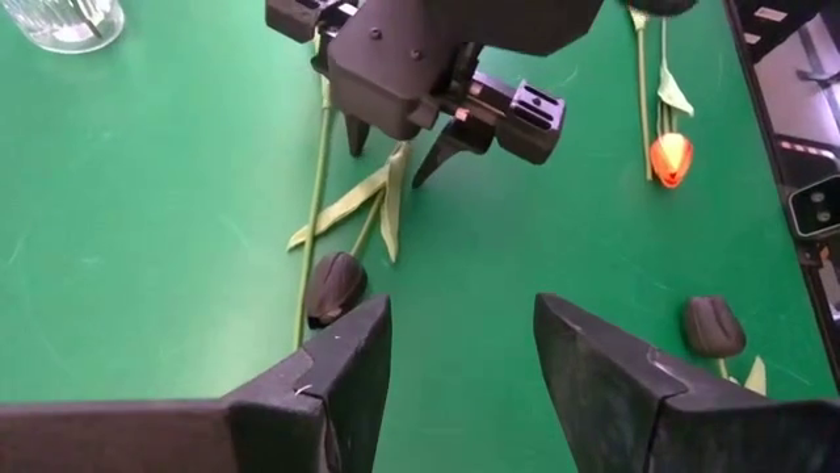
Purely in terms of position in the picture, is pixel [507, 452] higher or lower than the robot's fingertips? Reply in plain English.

Pixel [507, 452] is lower in the picture.

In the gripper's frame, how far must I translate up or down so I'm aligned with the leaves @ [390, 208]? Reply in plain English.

In the gripper's frame, the vertical correction needed to align with the leaves @ [390, 208] is 2.6 cm down.

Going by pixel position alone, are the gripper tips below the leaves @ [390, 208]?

Yes.

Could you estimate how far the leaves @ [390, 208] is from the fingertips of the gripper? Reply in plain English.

The leaves @ [390, 208] sits 19.9 cm from the gripper's fingertips.

